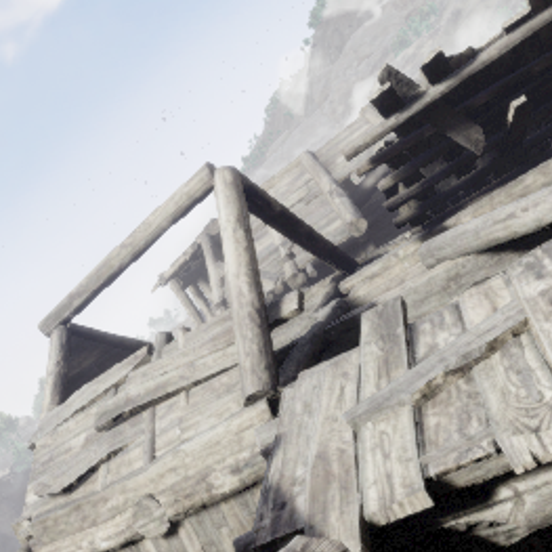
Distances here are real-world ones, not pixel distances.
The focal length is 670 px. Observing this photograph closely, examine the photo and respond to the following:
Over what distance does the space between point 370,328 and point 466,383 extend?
6.33ft

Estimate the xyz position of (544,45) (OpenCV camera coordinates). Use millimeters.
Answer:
(3953, -3451, 12292)

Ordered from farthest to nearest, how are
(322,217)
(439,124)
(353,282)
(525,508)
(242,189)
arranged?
(322,217) > (353,282) > (439,124) > (242,189) > (525,508)

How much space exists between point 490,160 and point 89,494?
9964mm

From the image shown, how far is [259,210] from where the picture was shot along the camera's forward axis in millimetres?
12787

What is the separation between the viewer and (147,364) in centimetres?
1003

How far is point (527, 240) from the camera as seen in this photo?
938cm

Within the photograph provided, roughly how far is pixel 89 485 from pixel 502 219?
6.28 m

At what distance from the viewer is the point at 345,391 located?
683 cm

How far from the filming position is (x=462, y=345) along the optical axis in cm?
615

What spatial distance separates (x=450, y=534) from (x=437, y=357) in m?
1.54

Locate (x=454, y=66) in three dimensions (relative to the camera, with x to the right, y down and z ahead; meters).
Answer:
(2.58, -3.14, 11.90)

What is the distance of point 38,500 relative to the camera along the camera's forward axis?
31.4 feet

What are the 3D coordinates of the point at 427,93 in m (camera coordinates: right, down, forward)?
(2.23, -2.80, 12.07)

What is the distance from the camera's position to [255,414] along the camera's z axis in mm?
7907

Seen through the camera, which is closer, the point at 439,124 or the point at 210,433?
the point at 210,433

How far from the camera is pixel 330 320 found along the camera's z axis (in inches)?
440

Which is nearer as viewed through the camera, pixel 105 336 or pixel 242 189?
pixel 242 189

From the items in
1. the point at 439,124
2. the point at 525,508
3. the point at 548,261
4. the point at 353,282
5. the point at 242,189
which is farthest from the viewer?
the point at 353,282

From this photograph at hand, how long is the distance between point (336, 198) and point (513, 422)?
56.2ft

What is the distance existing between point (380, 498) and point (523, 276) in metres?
2.62

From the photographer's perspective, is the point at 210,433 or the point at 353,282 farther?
the point at 353,282

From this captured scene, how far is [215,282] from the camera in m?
22.9
